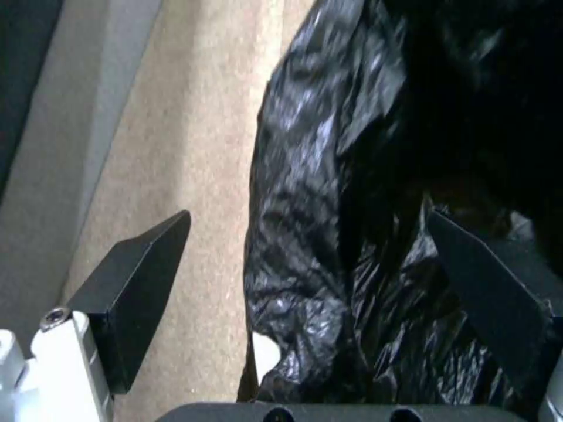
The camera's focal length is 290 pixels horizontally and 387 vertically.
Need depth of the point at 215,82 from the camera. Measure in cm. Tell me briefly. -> Roughly 46.0 centimetres.
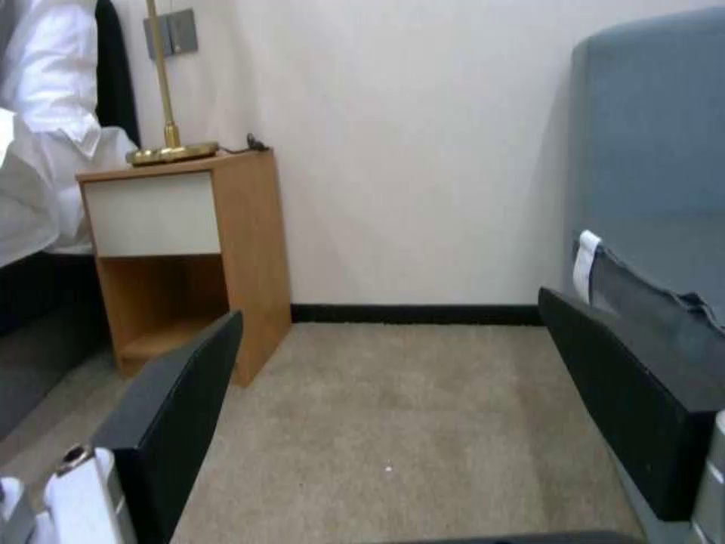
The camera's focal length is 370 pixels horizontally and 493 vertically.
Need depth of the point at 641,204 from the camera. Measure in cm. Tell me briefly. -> Roughly 78.3 centimetres.
